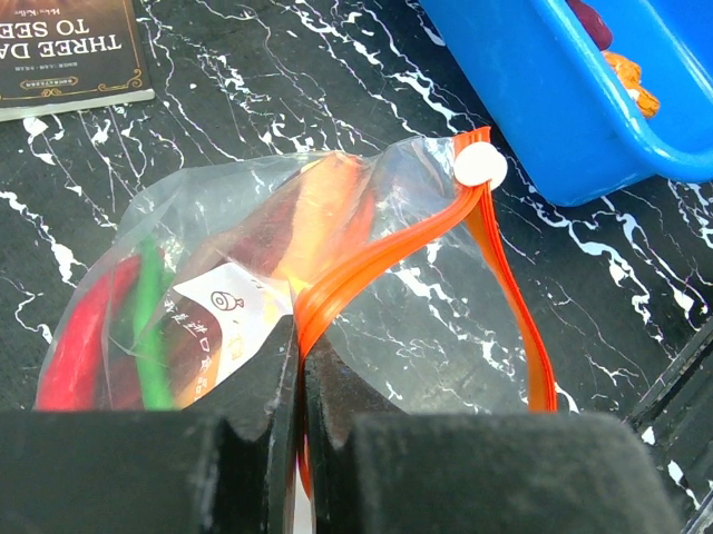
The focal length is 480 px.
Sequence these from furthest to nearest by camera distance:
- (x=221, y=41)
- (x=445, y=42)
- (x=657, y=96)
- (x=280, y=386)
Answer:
1. (x=657, y=96)
2. (x=445, y=42)
3. (x=221, y=41)
4. (x=280, y=386)

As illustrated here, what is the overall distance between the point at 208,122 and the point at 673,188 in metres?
0.414

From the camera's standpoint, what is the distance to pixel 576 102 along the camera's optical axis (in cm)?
33.3

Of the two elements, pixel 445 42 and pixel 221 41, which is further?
pixel 445 42

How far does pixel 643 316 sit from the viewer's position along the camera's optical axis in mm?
411

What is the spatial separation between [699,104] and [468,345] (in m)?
0.356

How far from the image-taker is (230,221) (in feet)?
1.120

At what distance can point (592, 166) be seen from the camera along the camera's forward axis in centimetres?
35.0

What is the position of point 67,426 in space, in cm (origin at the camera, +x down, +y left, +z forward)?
(1.2, 2.1, 3.3)

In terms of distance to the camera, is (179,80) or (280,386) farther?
(179,80)

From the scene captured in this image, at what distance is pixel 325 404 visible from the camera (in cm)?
8.3

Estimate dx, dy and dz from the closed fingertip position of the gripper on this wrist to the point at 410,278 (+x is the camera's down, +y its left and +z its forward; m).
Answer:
(-0.011, -0.057, 0.221)

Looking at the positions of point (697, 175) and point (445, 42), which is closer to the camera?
point (697, 175)

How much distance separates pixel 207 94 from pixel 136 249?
5.56 inches

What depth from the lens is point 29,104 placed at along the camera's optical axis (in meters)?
0.323

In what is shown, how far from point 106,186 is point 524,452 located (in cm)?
36.0

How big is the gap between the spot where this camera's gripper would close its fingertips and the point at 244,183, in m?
0.233

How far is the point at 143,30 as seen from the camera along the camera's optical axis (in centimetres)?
37.7

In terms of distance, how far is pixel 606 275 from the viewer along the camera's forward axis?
0.415 meters

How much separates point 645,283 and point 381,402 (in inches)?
16.11

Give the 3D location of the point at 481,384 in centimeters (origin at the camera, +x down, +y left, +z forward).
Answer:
(8.5, -8.9, 35.8)

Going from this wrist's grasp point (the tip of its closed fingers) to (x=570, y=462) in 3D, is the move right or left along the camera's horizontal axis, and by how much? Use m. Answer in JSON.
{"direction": "right", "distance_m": 0.032}

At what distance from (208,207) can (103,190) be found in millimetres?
76

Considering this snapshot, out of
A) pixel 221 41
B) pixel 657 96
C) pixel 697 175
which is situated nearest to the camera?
pixel 697 175

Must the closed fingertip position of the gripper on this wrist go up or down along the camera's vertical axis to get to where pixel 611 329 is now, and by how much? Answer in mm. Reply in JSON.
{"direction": "down", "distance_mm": 30}

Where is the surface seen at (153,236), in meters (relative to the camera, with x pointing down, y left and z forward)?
(-0.022, 0.143, 0.326)

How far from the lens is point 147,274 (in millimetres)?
309
